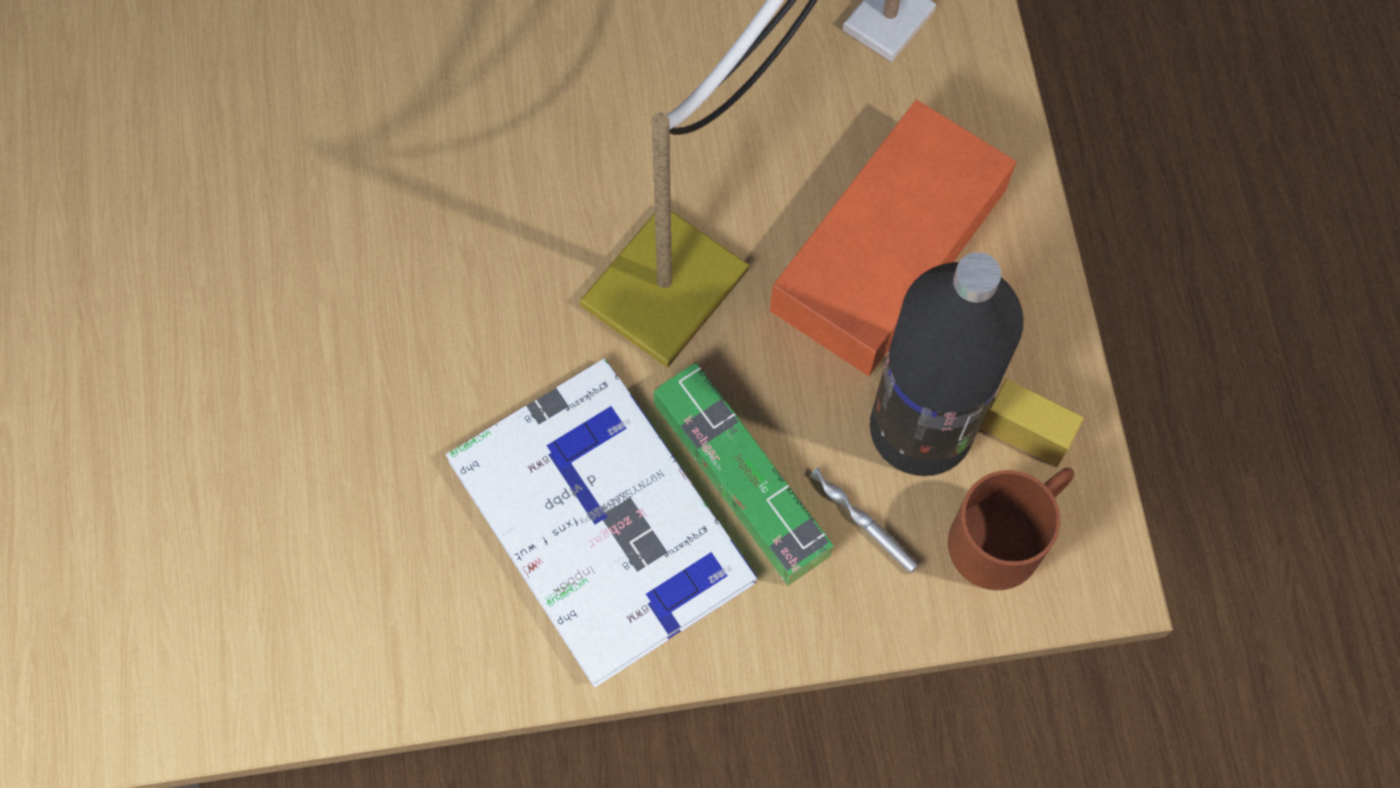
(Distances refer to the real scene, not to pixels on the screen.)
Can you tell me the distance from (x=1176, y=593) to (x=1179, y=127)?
2.152 feet

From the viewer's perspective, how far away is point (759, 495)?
4.767ft

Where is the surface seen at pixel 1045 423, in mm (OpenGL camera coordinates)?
(279, -24, -1462)

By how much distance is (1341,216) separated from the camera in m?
2.430

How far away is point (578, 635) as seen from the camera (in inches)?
56.32

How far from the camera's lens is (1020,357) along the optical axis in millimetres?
1535

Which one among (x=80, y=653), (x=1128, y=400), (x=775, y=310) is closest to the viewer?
(x=80, y=653)

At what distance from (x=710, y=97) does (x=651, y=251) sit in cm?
16.7

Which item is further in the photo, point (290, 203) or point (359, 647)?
point (290, 203)

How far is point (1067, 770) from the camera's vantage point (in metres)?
2.170

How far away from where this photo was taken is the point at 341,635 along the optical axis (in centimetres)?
144.6

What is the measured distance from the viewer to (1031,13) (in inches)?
99.88

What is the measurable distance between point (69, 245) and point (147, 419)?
0.180 meters

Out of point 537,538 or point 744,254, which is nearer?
point 537,538

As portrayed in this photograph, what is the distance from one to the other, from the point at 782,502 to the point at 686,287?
212mm

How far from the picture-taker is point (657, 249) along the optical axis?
1471 mm

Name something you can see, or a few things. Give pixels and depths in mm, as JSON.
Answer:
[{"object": "bottle", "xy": [945, 364], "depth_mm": 1275}, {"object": "box", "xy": [742, 473], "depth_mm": 1459}]

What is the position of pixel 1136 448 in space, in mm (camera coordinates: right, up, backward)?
(557, -70, -2313)
